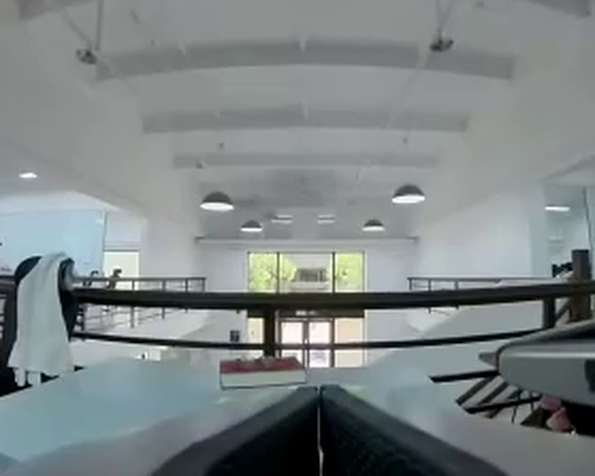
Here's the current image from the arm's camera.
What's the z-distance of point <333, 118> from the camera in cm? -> 522 cm
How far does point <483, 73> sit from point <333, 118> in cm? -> 244 cm
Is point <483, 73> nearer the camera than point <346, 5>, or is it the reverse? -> Point <346, 5>
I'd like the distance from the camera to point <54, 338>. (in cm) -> 116 cm
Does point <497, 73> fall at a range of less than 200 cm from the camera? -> Nope
